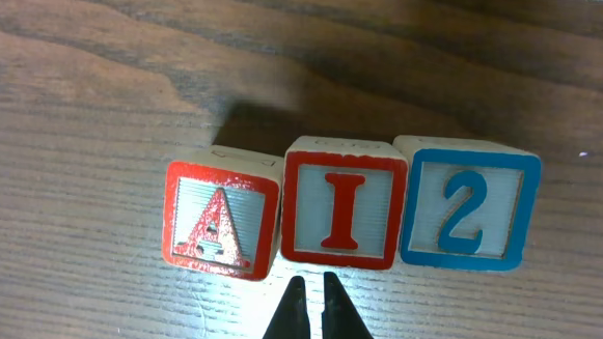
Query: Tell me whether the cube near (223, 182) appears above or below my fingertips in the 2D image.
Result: above
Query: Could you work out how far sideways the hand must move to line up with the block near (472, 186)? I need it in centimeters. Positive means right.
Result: 4.0
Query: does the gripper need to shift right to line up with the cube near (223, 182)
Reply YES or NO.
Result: NO
